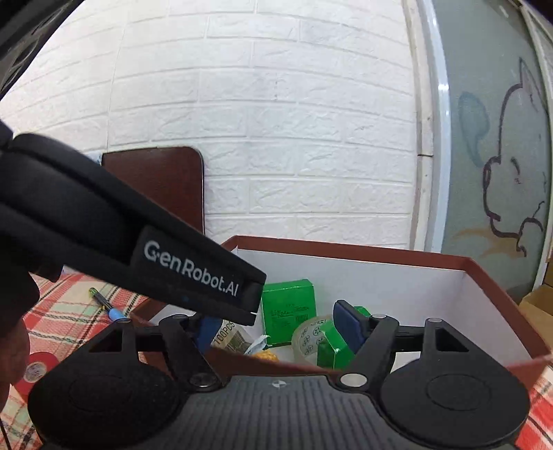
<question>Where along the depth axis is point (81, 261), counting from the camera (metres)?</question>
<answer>~0.035 m</answer>
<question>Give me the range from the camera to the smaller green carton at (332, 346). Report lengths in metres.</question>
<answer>~0.181 m</answer>
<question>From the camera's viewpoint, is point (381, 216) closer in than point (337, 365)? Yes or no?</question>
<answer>no</answer>
